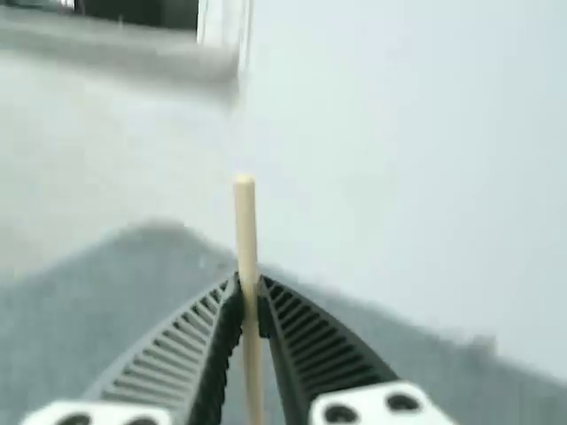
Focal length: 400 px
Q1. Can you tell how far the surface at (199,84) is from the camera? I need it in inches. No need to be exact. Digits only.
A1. 21

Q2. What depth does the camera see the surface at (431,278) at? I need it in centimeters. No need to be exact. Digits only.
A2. 49

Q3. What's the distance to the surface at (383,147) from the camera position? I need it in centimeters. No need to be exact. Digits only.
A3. 46

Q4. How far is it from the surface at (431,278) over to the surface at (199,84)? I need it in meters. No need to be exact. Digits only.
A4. 0.39

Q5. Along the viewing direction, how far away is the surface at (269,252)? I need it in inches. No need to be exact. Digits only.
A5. 23

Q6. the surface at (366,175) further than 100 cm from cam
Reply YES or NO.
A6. NO

